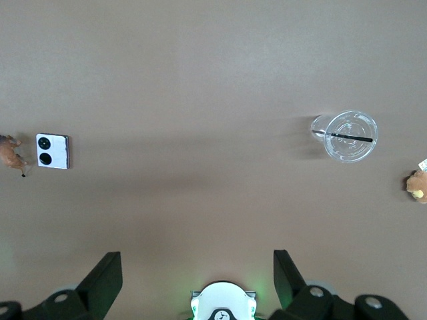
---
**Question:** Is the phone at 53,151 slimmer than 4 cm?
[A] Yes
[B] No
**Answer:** B

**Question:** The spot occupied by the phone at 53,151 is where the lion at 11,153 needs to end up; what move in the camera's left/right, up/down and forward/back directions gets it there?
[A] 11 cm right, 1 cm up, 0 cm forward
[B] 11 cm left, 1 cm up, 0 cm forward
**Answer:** A

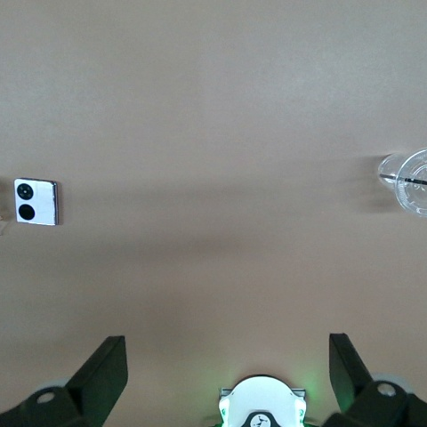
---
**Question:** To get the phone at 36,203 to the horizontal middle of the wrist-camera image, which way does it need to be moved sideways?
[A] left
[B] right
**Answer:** B

